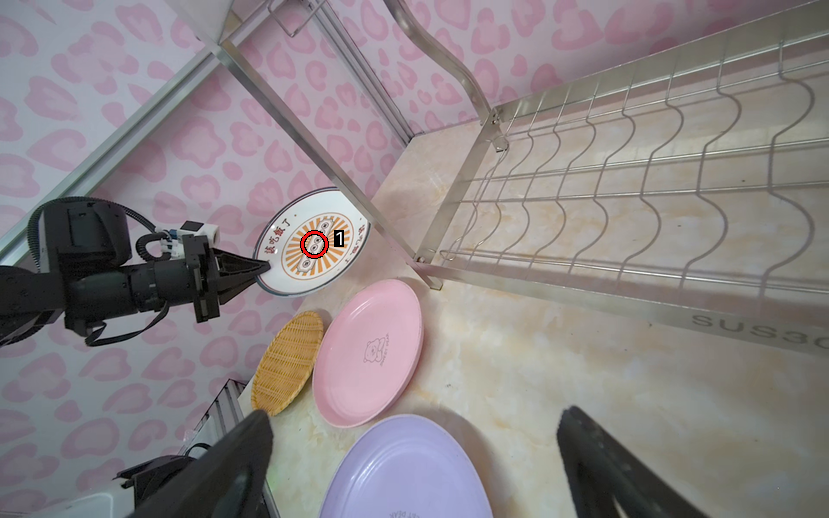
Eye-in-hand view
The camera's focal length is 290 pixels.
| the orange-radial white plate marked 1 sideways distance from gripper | 0.15 metres left |
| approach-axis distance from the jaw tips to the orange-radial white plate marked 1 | 0.37 metres |
